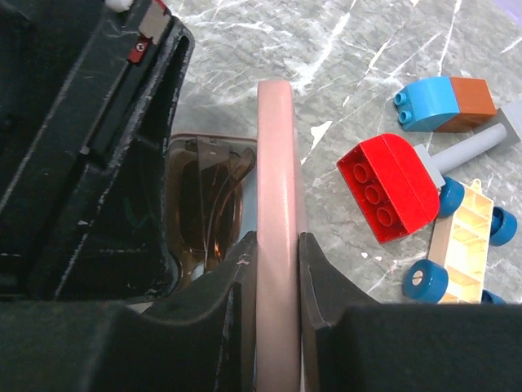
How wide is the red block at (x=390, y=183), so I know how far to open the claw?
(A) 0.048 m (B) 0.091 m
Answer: (A)
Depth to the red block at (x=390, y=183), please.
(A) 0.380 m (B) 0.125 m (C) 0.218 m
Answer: (C)
